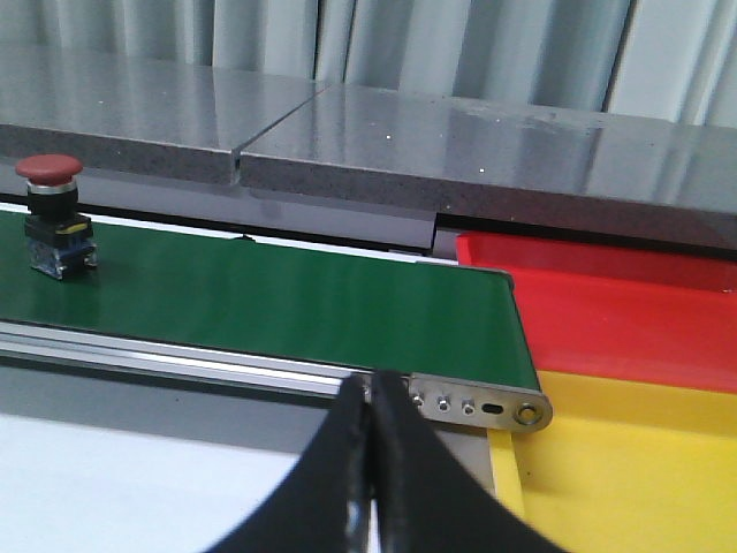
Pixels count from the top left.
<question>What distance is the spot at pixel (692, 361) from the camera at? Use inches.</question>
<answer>Approximately 19.1 in.</answer>
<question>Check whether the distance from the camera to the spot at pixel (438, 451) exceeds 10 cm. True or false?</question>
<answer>False.</answer>
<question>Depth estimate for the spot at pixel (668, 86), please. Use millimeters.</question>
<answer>The depth is 1067 mm.</answer>
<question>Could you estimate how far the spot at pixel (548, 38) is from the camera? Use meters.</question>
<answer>Approximately 1.058 m.</answer>
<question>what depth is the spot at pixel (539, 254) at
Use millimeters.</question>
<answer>Close to 620 mm.</answer>
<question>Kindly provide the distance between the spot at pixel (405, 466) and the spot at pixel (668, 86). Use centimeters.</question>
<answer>It's about 119.1 cm.</answer>
